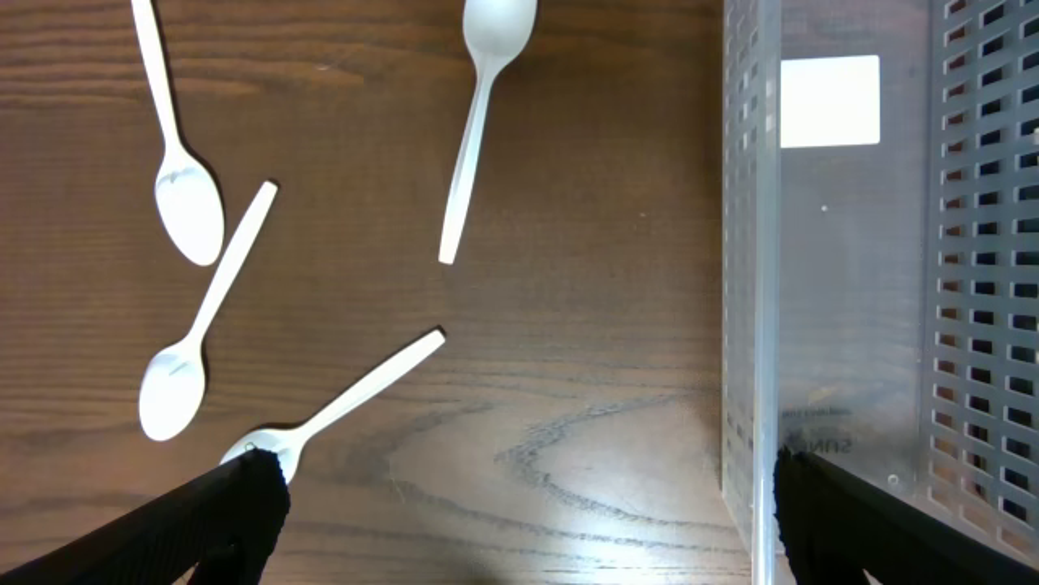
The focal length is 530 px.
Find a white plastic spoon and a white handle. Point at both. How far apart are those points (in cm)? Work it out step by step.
White plastic spoon: pixel (416, 351), depth ≈ 29.6 cm
White handle: pixel (244, 238), depth ≈ 30.0 cm
Offset in the image plane ≈ 11.8 cm
Depth offset = 30.0 − 29.6 = 0.4 cm
Straight-line distance = √(offset in the image plane² + depth offset²) = √(11.8² + 0.4²) = 11.8 cm
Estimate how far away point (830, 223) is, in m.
0.276
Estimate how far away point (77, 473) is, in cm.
31.7
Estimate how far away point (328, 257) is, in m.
0.298
